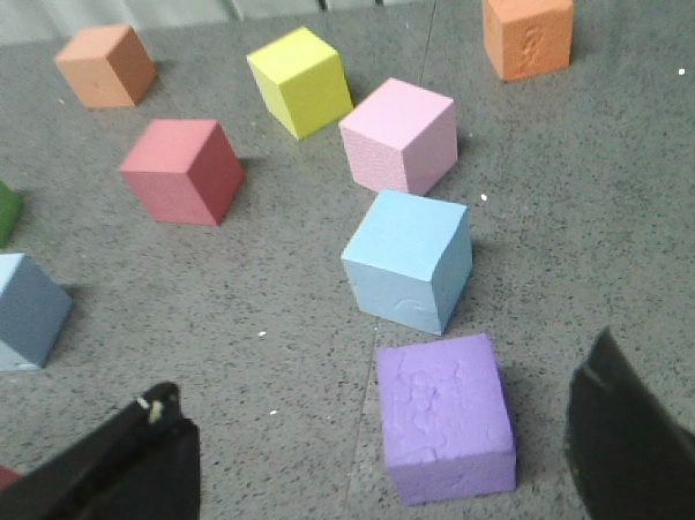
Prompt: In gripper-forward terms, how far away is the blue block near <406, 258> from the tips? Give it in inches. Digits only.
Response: 8.3

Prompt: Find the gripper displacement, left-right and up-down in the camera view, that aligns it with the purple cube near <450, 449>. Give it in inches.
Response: 1.3 to the right / 3.8 down

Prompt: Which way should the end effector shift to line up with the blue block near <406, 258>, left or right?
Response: right

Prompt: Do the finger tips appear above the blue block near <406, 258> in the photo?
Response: no

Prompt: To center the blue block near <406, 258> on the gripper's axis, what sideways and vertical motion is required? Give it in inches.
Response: 0.8 to the right / 1.6 down

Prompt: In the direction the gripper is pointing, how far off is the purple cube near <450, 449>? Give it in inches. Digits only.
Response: 4.4

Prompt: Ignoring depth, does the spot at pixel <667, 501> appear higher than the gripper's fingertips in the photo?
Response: no

